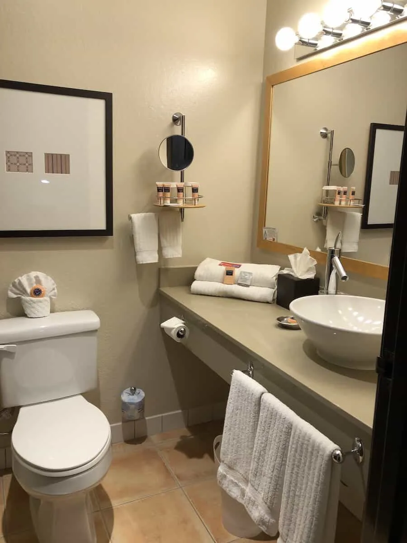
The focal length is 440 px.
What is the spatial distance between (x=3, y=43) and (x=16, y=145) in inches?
16.0

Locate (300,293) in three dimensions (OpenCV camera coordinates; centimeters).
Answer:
(43, 10, 194)

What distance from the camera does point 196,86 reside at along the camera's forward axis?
2.21m

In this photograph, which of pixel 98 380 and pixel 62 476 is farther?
pixel 98 380

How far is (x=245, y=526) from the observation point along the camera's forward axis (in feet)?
5.37

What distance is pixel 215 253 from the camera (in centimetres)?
244

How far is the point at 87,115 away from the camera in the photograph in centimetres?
200

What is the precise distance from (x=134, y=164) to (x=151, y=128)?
0.19 meters

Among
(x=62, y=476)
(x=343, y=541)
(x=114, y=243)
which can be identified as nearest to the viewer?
(x=62, y=476)

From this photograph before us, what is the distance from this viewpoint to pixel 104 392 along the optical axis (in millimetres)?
2309

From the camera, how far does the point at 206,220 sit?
93.4 inches

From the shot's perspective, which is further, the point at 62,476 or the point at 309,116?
the point at 309,116

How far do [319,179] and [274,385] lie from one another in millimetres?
1005

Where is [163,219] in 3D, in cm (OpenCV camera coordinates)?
(-20, -26, 221)

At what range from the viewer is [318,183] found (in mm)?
1992

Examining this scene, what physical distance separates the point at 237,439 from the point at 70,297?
3.61 ft

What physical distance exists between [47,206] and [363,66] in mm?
1445

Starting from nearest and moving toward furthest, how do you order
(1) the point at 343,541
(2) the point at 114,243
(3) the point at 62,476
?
(3) the point at 62,476, (1) the point at 343,541, (2) the point at 114,243

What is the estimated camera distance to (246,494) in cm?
140

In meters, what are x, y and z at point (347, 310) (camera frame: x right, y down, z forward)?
(0.53, 0.14, 1.62)

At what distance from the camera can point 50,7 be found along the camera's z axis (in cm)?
187

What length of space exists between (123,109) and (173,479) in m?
1.77

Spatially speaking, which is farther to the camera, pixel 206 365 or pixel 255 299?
pixel 206 365
